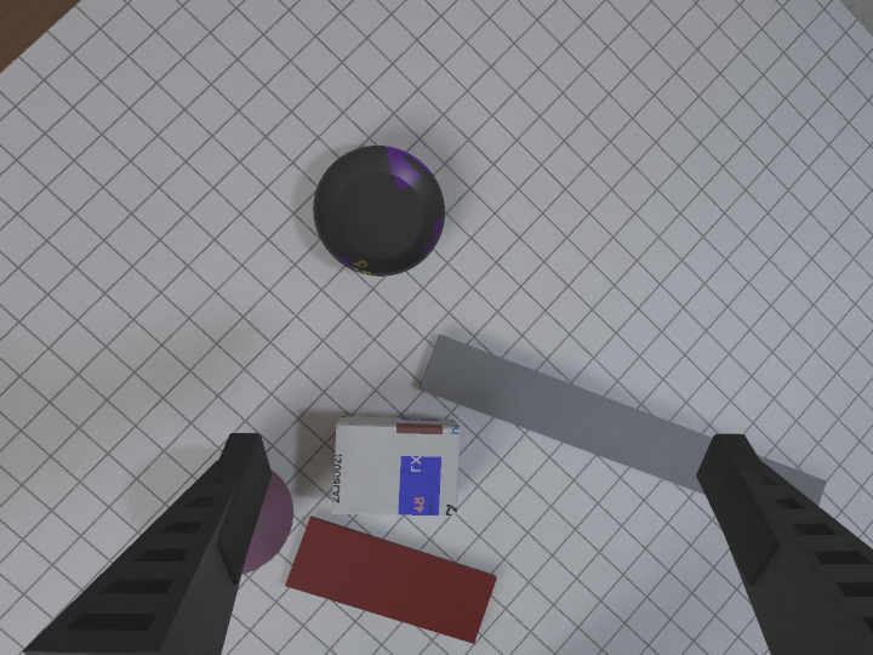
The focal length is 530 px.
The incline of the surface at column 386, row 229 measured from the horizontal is 0 degrees.
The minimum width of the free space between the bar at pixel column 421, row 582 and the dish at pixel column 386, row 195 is 0.112m.
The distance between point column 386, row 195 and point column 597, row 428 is 0.148m.
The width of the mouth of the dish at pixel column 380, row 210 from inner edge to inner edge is 0.055m.
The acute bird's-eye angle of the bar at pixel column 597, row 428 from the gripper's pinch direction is 21 degrees.
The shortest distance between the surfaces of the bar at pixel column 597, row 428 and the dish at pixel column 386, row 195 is 0.033m.
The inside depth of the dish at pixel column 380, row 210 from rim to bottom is 0.009m.
